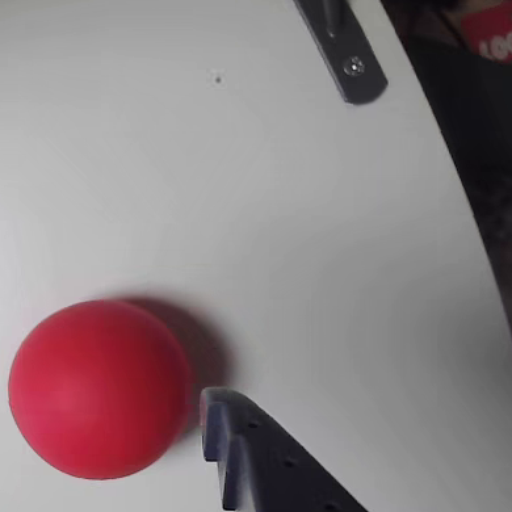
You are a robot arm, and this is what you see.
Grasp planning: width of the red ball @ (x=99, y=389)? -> Approximately 57 mm
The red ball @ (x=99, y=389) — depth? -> Approximately 208 mm
